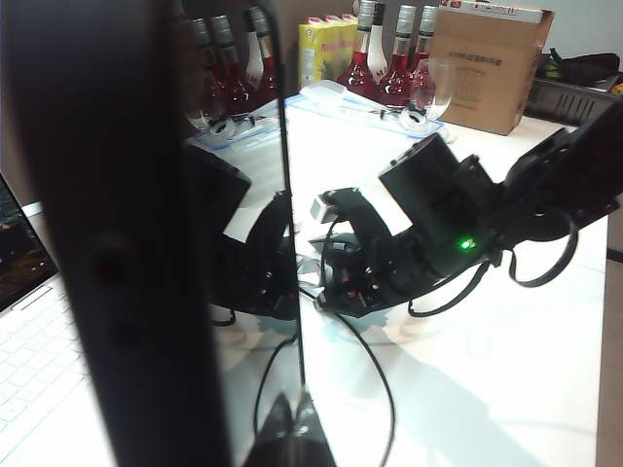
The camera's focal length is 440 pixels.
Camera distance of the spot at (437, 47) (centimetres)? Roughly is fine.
Approx. 111 cm.
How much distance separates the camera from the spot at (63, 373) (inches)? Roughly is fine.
Approx. 15 in.
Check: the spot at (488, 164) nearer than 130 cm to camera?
Yes.
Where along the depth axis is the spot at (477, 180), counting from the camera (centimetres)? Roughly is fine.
Approx. 34 cm.
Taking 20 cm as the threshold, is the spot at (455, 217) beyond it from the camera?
Yes.
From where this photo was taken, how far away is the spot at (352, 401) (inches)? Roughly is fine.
Approx. 16 in.
